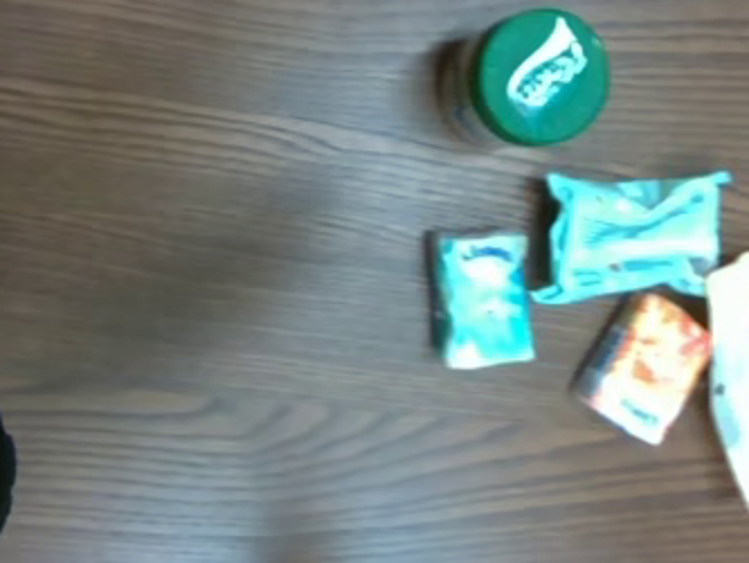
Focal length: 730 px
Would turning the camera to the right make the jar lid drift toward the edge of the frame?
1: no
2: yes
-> 1
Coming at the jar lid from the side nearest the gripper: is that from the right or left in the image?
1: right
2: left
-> 2
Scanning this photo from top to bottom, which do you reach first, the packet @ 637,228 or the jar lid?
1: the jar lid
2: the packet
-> 1
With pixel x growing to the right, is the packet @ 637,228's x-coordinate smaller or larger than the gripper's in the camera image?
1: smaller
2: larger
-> 2
